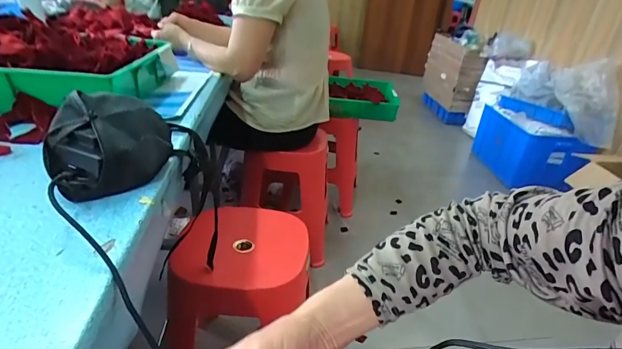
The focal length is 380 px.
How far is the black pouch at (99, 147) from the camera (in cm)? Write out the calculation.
Edges: (42, 146), (173, 146)
Physical span ≈ 18.3 cm
Apparent span = 173 - 42 = 131 px
Depth = focal length * physical span / apparent span = 380 * 18.3 / 131 = 53.1 cm
